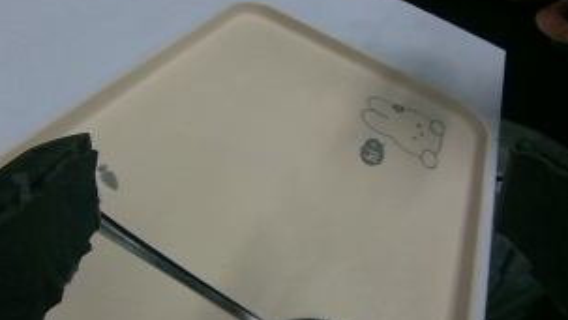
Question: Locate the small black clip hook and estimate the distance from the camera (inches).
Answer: not in frame

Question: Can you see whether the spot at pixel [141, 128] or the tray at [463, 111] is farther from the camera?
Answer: the tray at [463, 111]

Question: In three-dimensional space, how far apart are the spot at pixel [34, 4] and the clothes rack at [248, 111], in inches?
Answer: clothes rack not visible

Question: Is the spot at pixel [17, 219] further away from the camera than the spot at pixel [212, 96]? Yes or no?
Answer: no

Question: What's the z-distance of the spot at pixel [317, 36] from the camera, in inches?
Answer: around 16in

